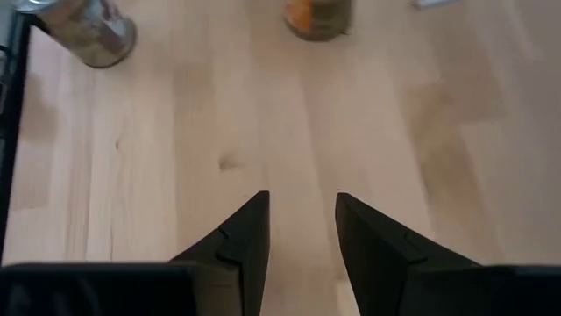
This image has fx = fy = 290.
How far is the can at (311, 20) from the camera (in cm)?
30.3
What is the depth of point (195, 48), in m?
0.325
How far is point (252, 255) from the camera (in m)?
0.070
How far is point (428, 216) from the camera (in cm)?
25.0
